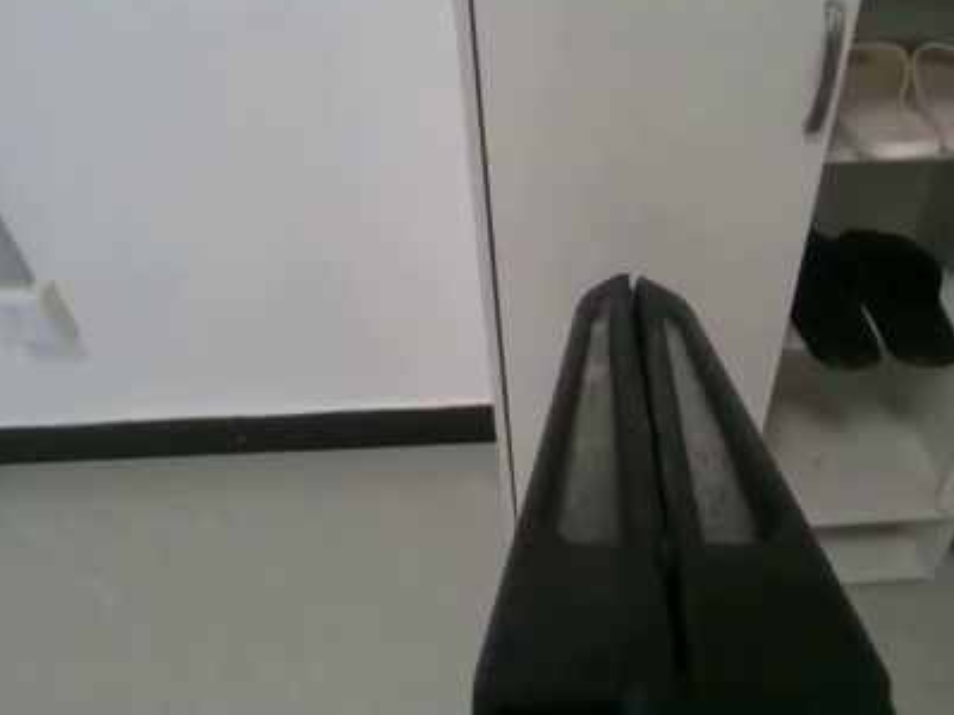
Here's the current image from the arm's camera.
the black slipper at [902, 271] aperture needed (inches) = 2.9
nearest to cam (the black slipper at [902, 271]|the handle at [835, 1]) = handle
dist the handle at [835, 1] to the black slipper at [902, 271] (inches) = 13.3
